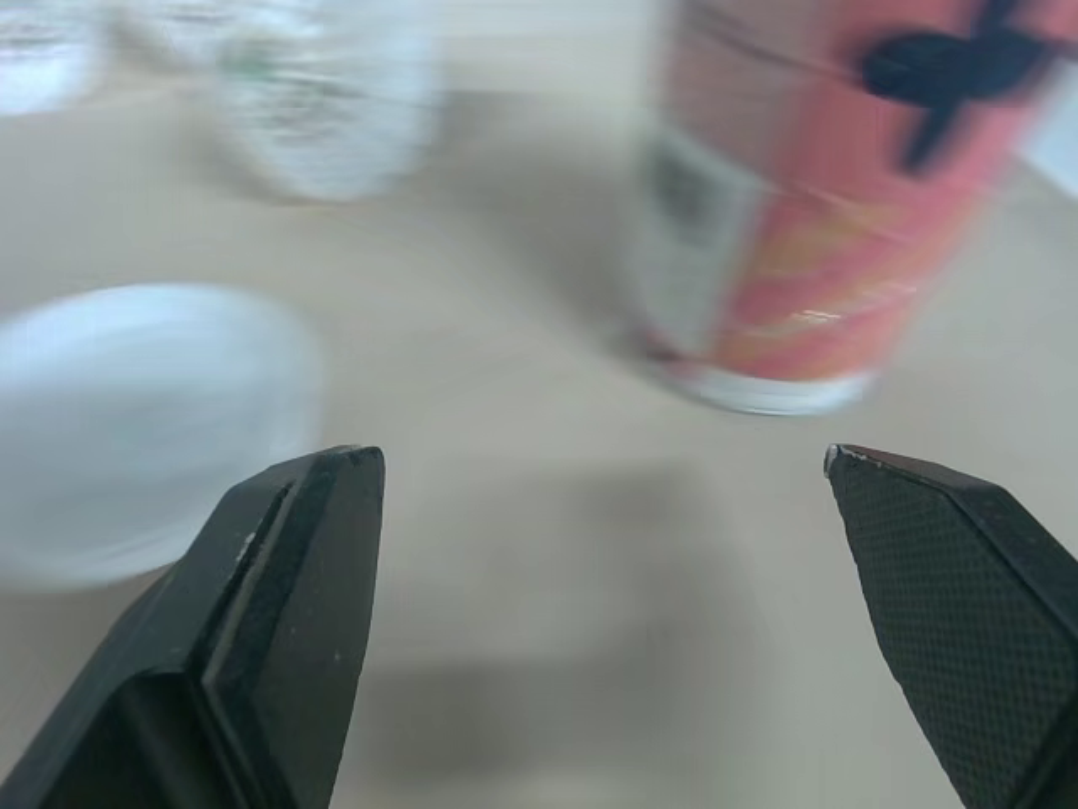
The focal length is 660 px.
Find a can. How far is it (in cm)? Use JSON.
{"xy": [832, 139], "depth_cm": 9.4}
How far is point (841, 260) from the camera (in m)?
0.108
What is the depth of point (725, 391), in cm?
13.5
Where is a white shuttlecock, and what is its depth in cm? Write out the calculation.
Location: (327, 93)
Opposite edges: (216, 100), (438, 100)
Apparent size = 438 − 216 = 222 px
Physical size ≈ 6.4 cm
Depth = focal length × physical size / apparent size = 660 × 6.4 / 222 = 19.0 cm
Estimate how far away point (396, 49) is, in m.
0.179
